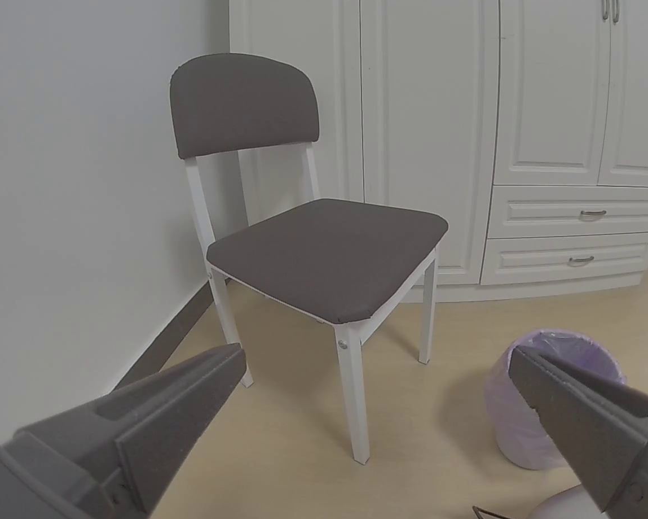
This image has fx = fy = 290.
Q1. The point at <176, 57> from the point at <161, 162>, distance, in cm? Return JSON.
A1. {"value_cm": 35.3}

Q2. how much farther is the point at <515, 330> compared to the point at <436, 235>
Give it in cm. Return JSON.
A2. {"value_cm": 28.7}

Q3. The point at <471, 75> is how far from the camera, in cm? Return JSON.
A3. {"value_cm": 63.1}

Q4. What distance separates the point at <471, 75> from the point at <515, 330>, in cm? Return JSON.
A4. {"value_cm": 80.8}

